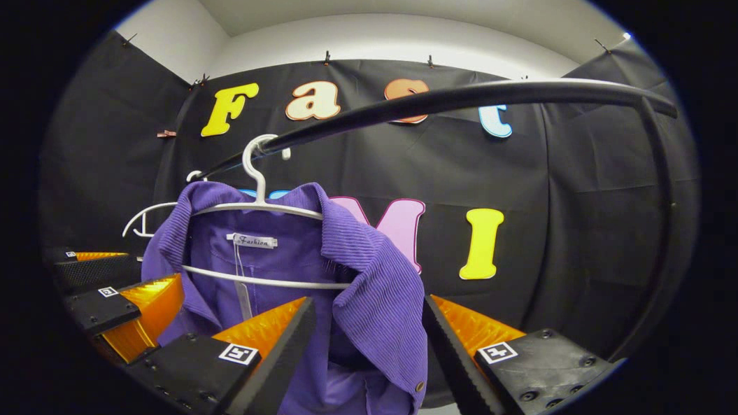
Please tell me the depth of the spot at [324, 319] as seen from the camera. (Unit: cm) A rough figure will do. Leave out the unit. 24
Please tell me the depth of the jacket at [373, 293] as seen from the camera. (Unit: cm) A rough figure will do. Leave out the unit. 24
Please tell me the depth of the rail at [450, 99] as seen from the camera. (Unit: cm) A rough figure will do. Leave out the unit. 11
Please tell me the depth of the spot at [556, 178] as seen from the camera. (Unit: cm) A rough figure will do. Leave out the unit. 70
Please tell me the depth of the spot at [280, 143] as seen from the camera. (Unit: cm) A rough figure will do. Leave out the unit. 20
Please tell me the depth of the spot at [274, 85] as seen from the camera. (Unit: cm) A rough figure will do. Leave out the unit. 80
